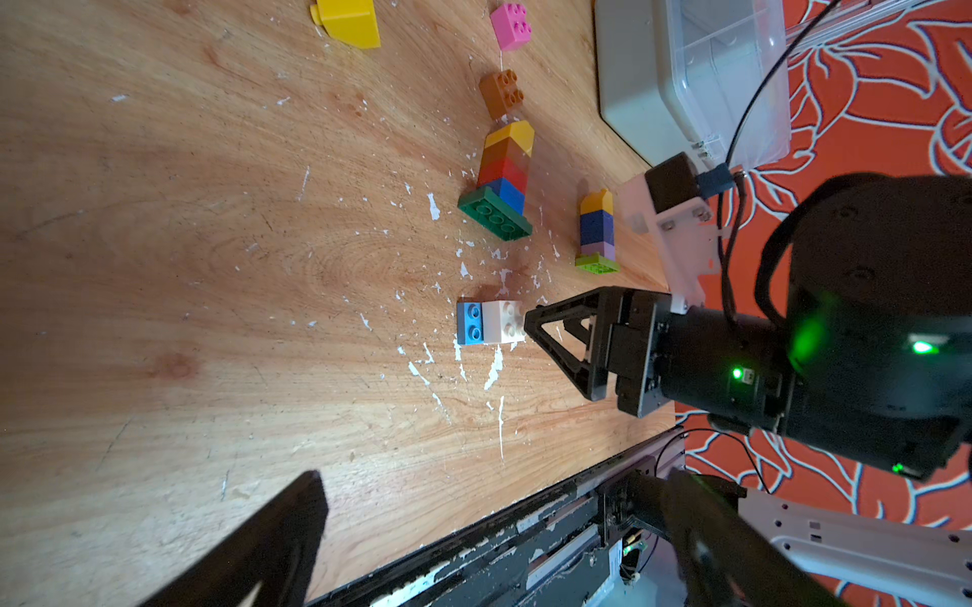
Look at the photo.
[INFO] TCP approach offset of the green plate located at 494,215: 0.22 m.
[INFO] Up/down (gripper camera) from the tool axis to the green plate located at 494,215: Up.
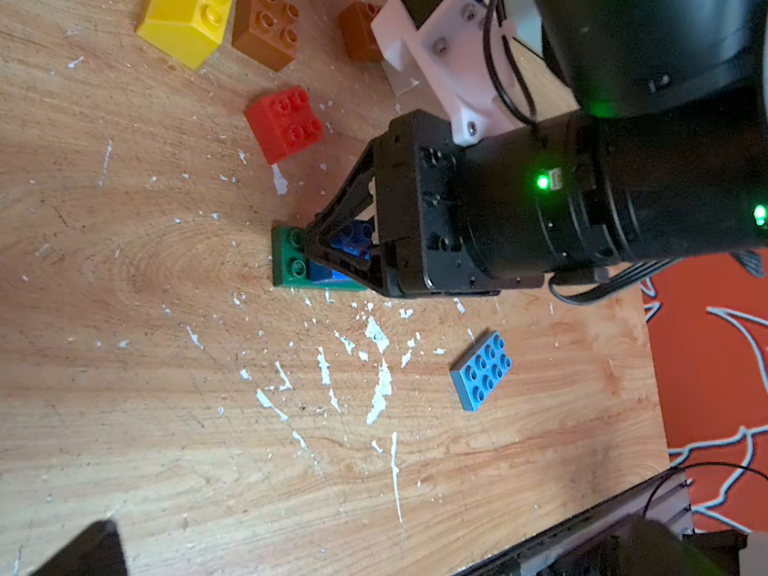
[INFO] TCP approach offset of the blue brick located at 352,240: 0.17 m.
